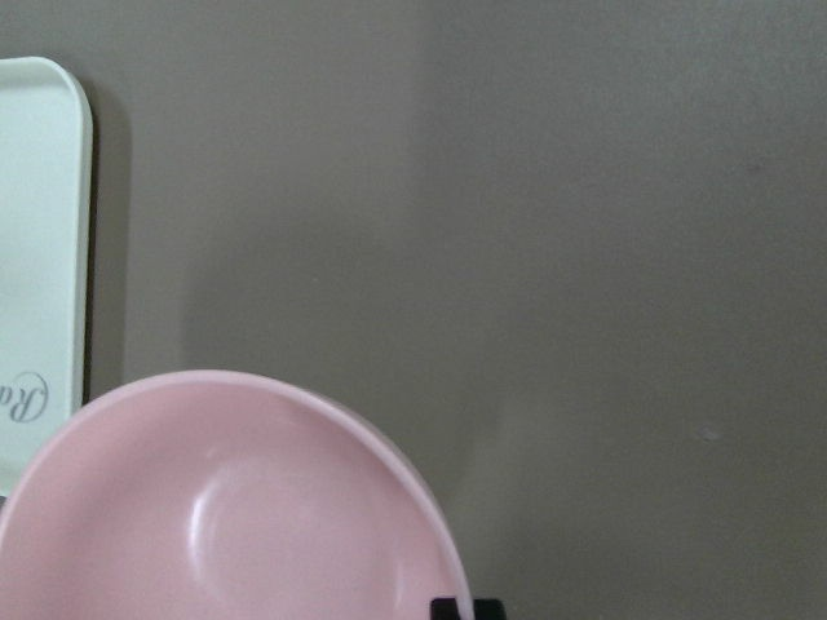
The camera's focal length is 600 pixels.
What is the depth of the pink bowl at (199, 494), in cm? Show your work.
True size: about 12.7 cm
Edges: (12, 495), (430, 495)
Apparent size = 430 - 12 = 418 px
Depth = focal length * true size / apparent size = 600 * 12.7 / 418 = 18.2 cm
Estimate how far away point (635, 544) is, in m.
0.218
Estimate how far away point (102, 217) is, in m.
0.295
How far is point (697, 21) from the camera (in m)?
0.208
